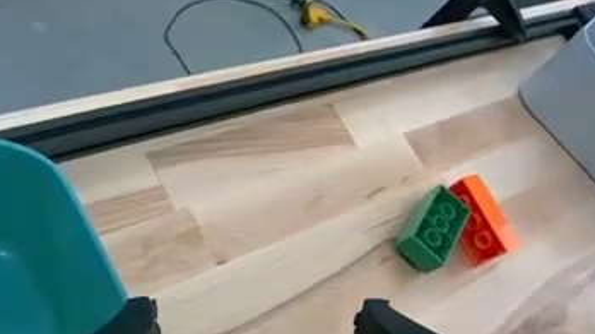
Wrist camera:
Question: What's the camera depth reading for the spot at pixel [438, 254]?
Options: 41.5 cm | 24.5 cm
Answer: 41.5 cm

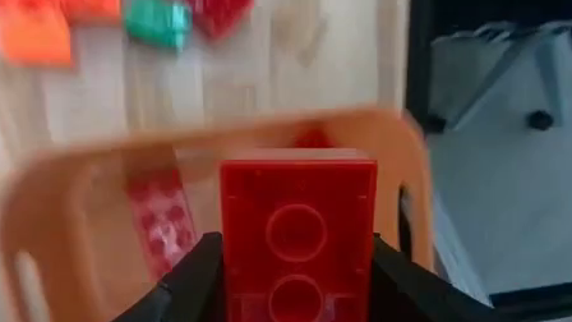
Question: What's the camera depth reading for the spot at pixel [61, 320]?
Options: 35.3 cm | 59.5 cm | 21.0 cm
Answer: 21.0 cm

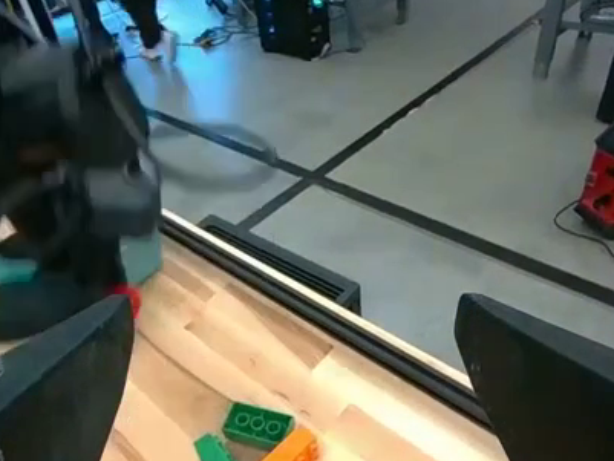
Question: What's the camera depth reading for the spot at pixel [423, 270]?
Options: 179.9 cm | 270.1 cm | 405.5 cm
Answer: 179.9 cm

